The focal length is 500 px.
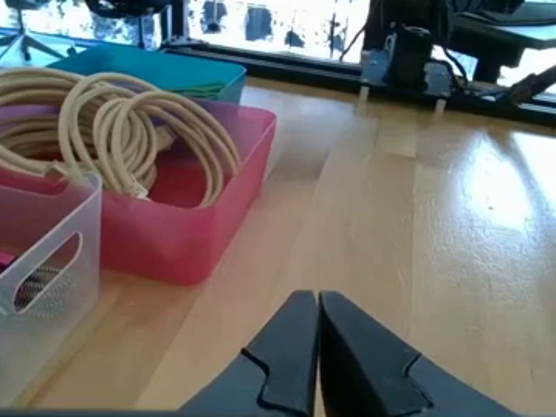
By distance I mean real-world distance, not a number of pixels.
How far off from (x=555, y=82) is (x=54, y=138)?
24.62 inches

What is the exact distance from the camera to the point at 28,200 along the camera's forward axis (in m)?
0.32

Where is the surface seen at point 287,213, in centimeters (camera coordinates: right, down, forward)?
(0.8, 0.4, 43.7)

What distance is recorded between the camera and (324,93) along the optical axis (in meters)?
0.73

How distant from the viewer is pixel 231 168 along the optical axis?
0.42 m

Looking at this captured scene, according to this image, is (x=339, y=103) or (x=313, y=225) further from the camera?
(x=339, y=103)

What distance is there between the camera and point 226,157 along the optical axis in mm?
424

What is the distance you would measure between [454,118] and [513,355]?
438 mm

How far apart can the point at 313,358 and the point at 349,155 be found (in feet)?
1.60

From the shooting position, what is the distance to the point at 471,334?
0.33m

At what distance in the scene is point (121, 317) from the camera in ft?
1.02

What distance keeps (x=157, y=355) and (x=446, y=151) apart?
0.43 m

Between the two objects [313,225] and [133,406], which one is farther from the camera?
[313,225]

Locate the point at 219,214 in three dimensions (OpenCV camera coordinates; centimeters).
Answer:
(-3.8, 0.4, 32.2)

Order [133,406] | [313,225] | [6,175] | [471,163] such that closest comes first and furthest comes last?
[133,406], [6,175], [313,225], [471,163]

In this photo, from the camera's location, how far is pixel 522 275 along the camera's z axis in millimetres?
393

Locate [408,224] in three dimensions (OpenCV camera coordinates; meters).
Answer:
(0.113, 0.014, 0.440)

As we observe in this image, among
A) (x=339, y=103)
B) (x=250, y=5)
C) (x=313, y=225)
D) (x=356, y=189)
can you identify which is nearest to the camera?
(x=313, y=225)

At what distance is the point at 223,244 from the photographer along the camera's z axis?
37.0 centimetres

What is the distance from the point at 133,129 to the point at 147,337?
6.80 inches

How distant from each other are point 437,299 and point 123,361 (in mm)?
217

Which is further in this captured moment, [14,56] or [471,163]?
[14,56]

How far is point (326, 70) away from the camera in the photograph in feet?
2.58
